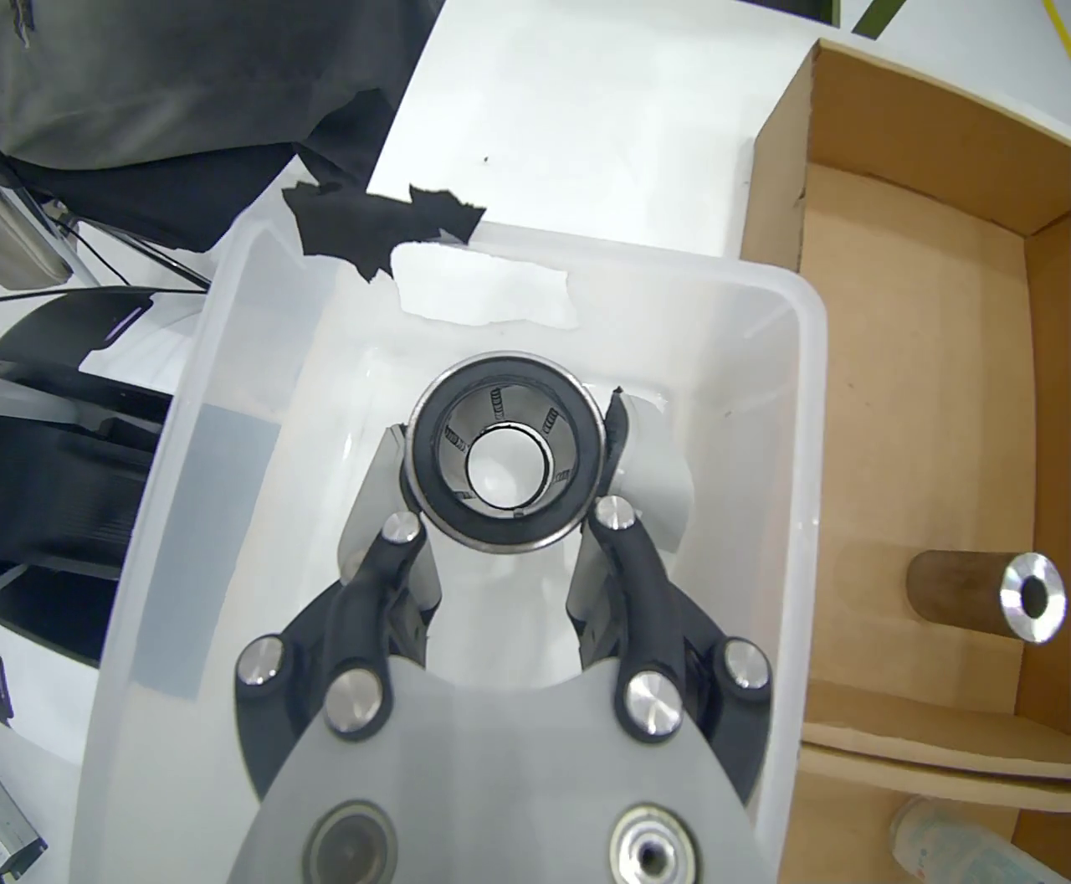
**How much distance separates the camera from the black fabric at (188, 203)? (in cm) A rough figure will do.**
38

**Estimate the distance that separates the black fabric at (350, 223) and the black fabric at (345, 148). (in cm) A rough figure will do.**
38

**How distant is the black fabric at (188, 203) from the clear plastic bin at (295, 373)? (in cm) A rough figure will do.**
35

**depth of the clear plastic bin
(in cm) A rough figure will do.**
21

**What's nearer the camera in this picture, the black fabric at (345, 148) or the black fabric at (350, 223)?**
black fabric at (350, 223)

